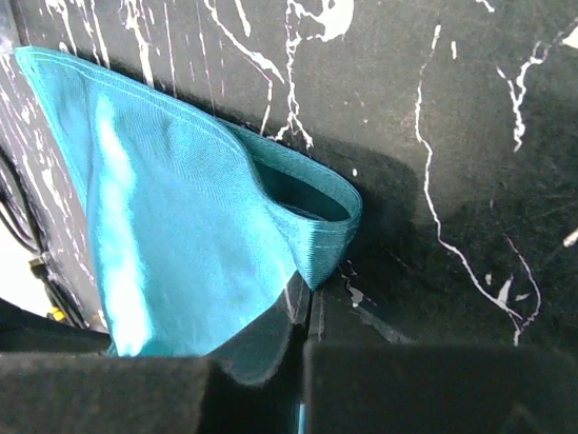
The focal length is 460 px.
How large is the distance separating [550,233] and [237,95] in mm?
101

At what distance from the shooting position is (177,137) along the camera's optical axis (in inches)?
7.12

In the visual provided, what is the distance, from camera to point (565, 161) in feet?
0.261

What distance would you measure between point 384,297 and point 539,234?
5.5cm

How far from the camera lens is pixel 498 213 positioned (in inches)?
3.72

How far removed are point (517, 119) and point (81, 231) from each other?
1.181 feet

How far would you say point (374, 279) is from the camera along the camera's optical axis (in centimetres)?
13.5

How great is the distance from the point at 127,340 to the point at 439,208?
0.276 m

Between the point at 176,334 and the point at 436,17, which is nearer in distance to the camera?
the point at 436,17

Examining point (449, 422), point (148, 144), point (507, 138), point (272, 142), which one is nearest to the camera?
point (449, 422)

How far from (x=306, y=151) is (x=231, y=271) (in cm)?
8.4

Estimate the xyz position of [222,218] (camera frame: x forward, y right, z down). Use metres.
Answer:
(0.183, -0.025, 0.001)

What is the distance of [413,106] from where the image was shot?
100 millimetres

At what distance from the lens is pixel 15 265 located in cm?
65.4

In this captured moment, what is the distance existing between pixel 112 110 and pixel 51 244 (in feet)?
1.115

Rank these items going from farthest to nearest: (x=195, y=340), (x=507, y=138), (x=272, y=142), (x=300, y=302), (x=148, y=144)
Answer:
(x=195, y=340) → (x=148, y=144) → (x=272, y=142) → (x=300, y=302) → (x=507, y=138)

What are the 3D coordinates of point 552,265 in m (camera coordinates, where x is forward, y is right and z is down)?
(0.090, 0.055, 0.010)

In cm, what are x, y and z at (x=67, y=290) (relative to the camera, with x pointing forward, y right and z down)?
(55.2, -25.2, 8.4)

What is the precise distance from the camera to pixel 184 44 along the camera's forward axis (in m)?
0.159

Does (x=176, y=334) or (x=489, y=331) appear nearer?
(x=489, y=331)

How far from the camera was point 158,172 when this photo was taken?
0.681ft

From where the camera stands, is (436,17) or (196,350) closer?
(436,17)

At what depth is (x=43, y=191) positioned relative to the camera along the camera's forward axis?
414mm
